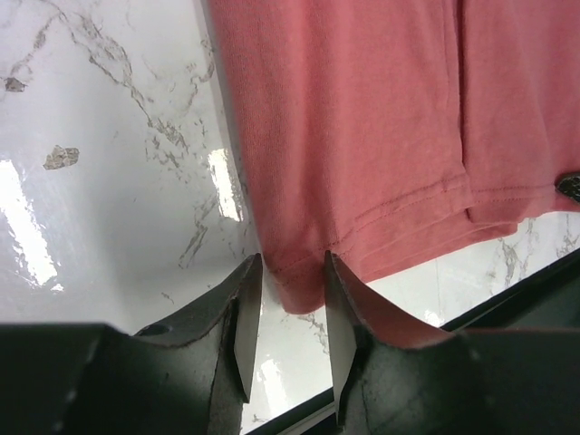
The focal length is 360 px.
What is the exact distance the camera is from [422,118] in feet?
0.581

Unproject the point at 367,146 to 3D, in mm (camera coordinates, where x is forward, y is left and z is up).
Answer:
(166, -34, 34)

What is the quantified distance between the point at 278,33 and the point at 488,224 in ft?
0.528

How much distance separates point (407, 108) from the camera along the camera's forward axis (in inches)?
6.78

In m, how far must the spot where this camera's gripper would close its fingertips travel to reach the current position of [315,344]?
0.055

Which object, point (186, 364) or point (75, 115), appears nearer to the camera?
point (186, 364)

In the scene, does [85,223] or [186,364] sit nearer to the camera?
[186,364]

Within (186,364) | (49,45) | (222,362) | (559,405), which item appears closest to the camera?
(559,405)

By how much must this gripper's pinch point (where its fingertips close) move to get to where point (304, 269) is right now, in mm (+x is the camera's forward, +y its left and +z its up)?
(4, -6, -3)

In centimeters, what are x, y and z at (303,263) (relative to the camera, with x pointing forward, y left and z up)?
(15.2, -0.3, -1.9)

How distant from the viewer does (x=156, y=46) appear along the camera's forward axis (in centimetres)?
12.4

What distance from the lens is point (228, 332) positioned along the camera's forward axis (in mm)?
79

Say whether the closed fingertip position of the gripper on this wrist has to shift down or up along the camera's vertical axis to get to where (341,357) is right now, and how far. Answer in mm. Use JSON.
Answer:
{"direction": "down", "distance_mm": 19}

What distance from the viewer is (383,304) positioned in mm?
91

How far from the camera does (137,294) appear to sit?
0.441 ft

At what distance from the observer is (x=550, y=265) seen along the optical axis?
0.276 metres

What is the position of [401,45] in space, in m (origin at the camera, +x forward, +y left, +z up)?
(0.165, -0.050, 0.081)

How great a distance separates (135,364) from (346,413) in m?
0.066

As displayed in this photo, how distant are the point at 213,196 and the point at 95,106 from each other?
5.1cm

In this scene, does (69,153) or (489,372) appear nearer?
(489,372)

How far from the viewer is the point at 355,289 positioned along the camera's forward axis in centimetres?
10.0

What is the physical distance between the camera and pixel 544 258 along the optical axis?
268 millimetres

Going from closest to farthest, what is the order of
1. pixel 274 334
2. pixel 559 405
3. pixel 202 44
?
pixel 559 405
pixel 202 44
pixel 274 334

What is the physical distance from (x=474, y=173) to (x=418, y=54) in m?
0.074

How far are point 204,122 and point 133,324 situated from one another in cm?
8.2

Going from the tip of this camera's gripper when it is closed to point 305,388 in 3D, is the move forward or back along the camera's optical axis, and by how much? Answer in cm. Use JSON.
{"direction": "forward", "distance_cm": 3.0}

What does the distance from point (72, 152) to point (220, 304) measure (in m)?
0.076
